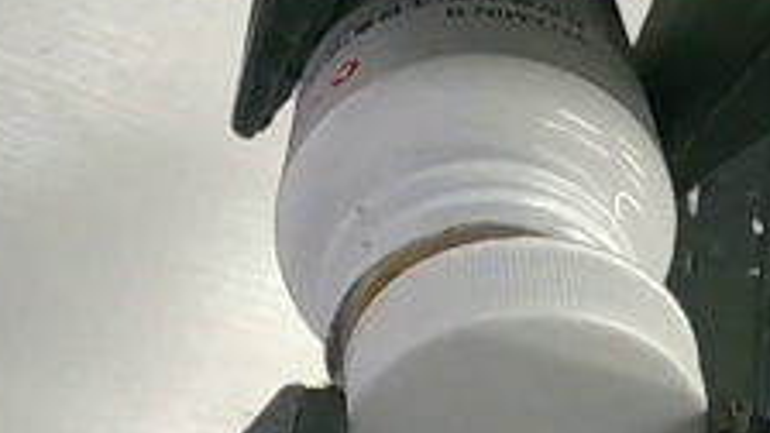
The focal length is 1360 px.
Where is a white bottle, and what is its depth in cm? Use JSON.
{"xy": [472, 190], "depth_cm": 14.8}
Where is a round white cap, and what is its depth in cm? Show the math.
Location: (527, 390)
Opposite edges: (354, 423), (702, 388)
Size in pixels = √((702 − 354)² + (423 − 388)²) = 350 px
True size ≈ 3.6 cm
Distance from the camera = focal length × true size ÷ size in pixels = 1360 × 3.6 ÷ 350 = 14.0 cm
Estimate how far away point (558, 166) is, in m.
0.152
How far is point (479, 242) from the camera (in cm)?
13.7
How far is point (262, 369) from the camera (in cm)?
38.7
